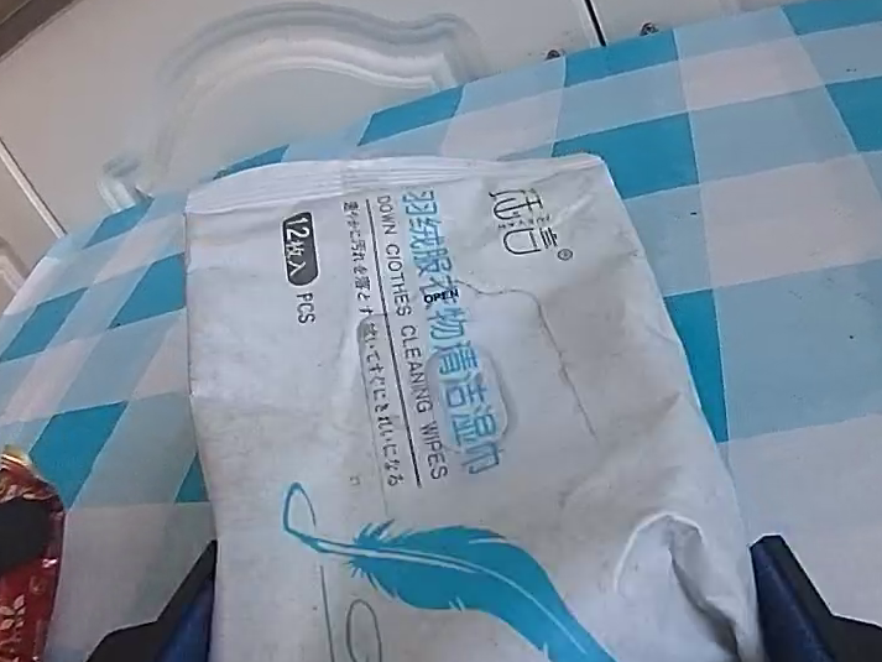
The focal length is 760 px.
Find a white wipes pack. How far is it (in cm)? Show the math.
Pixel: (481, 541)
Opposite edges: (219, 539), (721, 464)
Size in pixels = √((721 - 219)² + (539 - 464)²) = 508 px
Physical size ≈ 7.4 cm
Distance from the camera = focal length · physical size / size in pixels = 760 · 7.4 / 508 = 11.1 cm
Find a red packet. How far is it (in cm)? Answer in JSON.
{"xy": [14, 608], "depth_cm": 18.6}
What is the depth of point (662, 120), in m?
0.291
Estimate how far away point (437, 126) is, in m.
0.364
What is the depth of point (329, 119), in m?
0.425
